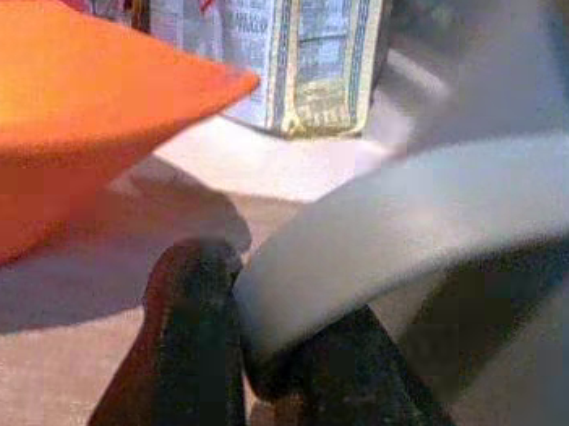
### Tell me the distance between the camera and the spot at pixel (260, 256). Report lengths in mm. Tell me briefly.
Maybe 78 millimeters.

### Compared to the spot at pixel (539, 167), how much farther from the lens is the spot at pixel (258, 232)? Report lengths in mm. Tell me briefly.
Something like 159 millimeters.

### depth of the spot at pixel (115, 41)
Report lengths in mm. Answer in a sentence.
The spot at pixel (115, 41) sits about 242 millimeters away.

